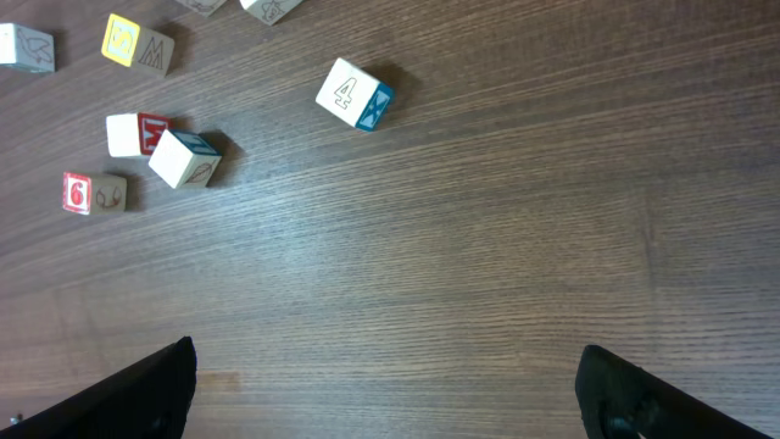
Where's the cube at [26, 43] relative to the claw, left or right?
left
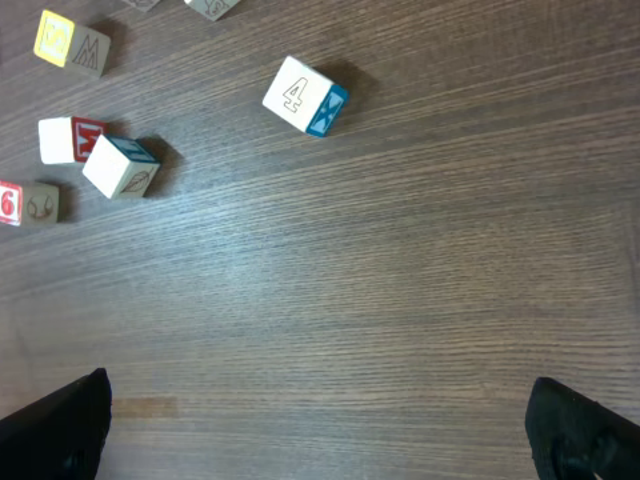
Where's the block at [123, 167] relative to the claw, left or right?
left
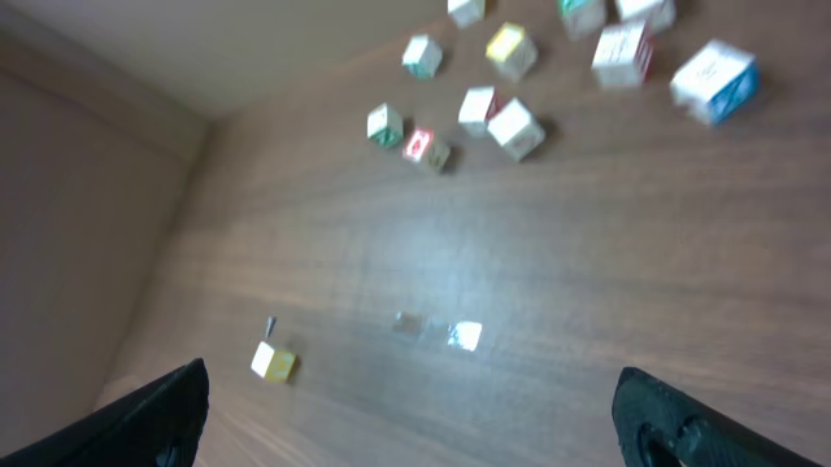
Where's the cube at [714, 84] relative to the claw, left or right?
right
